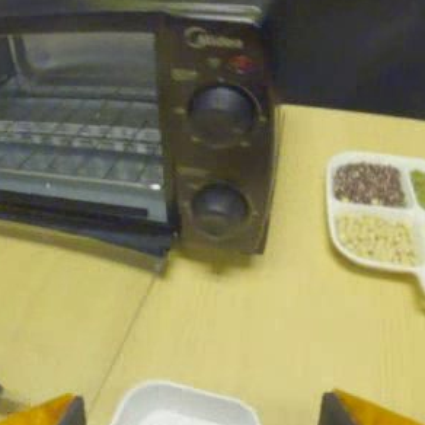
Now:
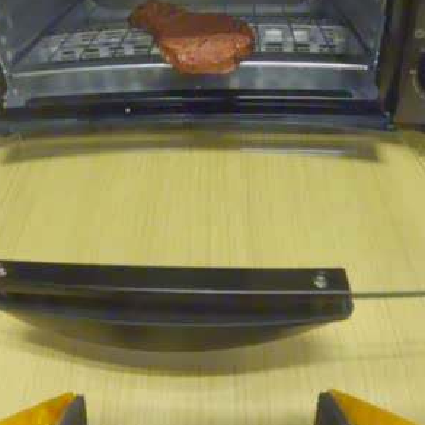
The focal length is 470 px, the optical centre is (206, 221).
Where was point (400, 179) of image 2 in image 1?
[169, 297]
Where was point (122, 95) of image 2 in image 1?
out of view
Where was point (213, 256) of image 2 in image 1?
out of view
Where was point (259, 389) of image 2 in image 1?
out of view
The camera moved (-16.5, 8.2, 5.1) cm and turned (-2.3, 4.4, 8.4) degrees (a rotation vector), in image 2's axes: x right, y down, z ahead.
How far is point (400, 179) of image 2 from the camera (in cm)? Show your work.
Match in image 1: (169, 297)
Lens distortion: too large to triangulate
Depth by eye ~ 27.2 cm
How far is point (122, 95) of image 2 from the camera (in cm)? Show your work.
Match in image 1: out of view, so can't triangulate
Depth by eye ~ 29.1 cm
